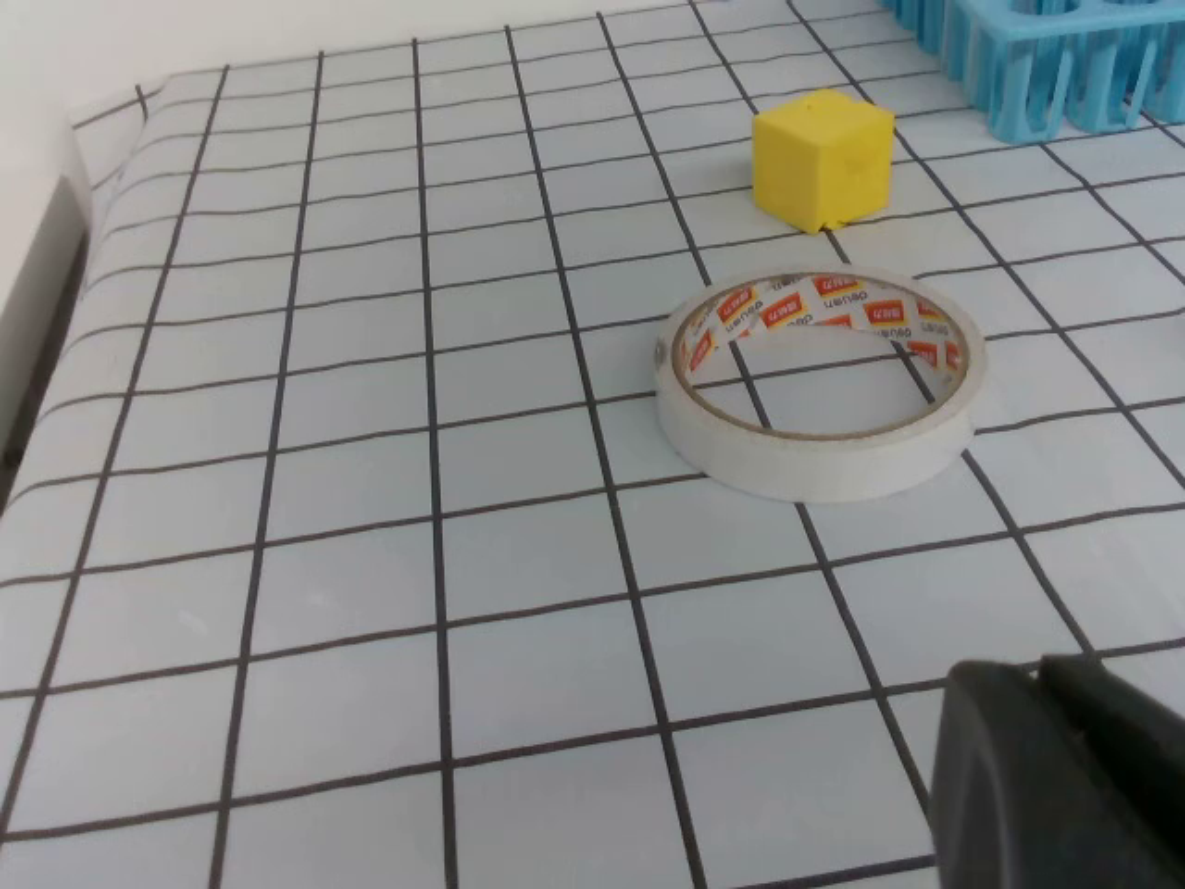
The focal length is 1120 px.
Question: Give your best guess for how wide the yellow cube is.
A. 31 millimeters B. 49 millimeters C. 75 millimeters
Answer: B

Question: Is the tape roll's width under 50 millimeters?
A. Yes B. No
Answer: B

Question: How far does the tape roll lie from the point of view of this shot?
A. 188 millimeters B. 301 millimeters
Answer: B

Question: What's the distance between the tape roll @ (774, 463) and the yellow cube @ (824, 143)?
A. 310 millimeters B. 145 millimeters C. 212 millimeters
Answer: B

